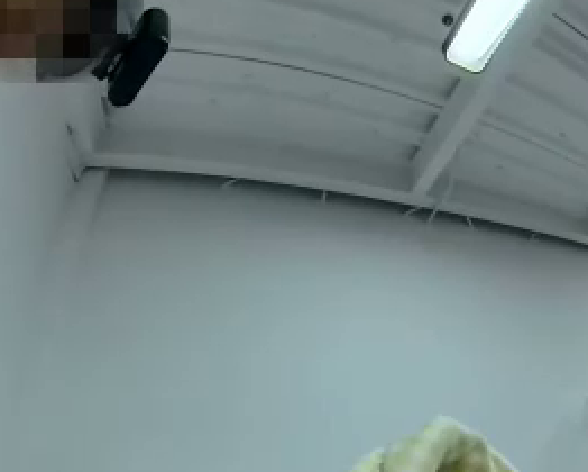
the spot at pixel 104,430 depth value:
120.7 centimeters
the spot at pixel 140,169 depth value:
213.4 centimeters
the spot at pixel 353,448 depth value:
126.2 centimeters
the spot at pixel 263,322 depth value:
160.5 centimeters
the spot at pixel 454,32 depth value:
116.5 centimeters
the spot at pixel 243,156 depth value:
201.5 centimeters
